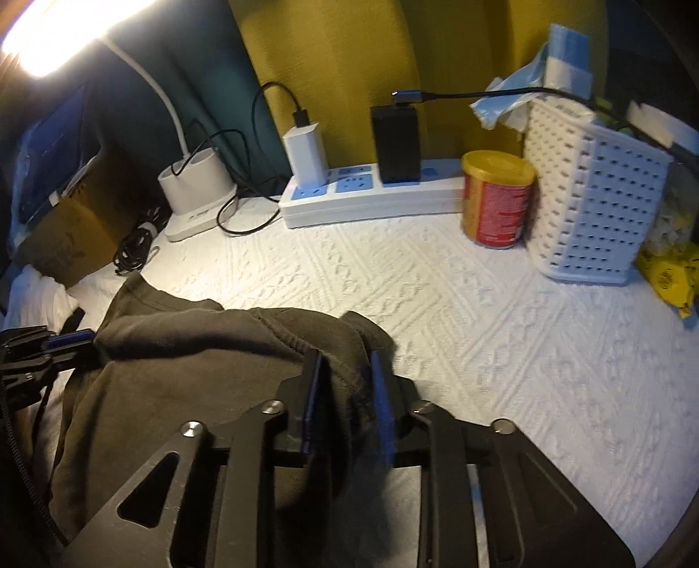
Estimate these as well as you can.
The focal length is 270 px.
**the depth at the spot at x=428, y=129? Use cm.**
approximately 21.2 cm

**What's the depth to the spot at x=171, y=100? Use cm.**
approximately 20.6 cm

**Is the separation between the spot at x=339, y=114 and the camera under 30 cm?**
yes

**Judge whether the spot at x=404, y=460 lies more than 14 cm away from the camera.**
no

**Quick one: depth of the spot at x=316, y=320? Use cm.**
approximately 13.1 cm

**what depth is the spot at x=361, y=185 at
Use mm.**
approximately 228 mm

